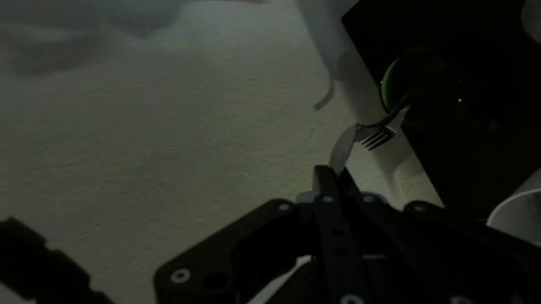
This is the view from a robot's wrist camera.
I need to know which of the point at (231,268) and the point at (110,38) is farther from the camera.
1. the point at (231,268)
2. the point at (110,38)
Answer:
2. the point at (110,38)
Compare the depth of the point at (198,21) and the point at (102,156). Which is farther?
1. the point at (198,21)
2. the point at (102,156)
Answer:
1. the point at (198,21)
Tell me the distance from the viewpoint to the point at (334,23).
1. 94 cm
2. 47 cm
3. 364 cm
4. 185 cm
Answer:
2. 47 cm
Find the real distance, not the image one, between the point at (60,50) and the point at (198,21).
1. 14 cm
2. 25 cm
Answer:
1. 14 cm
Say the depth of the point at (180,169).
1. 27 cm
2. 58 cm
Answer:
1. 27 cm
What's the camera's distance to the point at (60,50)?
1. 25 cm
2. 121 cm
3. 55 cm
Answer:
1. 25 cm
